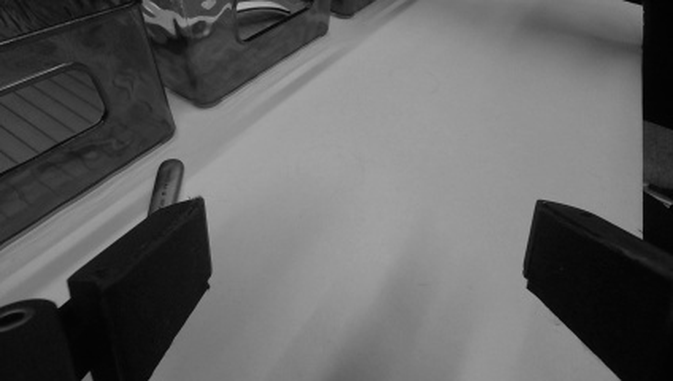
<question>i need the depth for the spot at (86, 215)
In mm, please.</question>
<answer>~167 mm.</answer>
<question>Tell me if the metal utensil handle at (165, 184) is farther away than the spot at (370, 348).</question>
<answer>Yes.</answer>
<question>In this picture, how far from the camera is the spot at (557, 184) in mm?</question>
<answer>~214 mm.</answer>
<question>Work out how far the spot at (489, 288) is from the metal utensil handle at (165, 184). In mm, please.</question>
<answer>~171 mm.</answer>
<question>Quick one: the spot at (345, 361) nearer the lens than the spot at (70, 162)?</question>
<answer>Yes.</answer>
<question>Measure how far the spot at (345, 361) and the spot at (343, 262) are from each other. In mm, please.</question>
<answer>~44 mm.</answer>
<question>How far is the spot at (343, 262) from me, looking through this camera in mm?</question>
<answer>~165 mm.</answer>
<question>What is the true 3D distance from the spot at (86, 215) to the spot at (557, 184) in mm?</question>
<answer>~266 mm.</answer>
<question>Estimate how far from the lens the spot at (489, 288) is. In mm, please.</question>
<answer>~164 mm.</answer>
